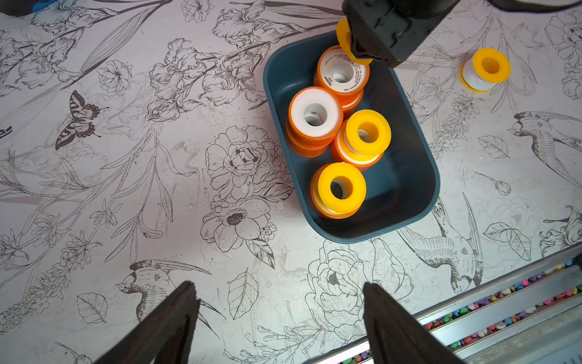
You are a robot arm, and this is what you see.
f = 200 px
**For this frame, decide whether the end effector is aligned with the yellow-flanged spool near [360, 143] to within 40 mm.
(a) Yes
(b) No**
b

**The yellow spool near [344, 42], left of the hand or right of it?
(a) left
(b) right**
b

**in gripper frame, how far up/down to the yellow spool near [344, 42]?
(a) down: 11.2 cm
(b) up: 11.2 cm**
b

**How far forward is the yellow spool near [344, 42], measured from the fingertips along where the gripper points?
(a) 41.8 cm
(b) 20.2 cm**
b

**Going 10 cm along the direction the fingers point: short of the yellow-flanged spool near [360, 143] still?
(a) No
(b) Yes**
b

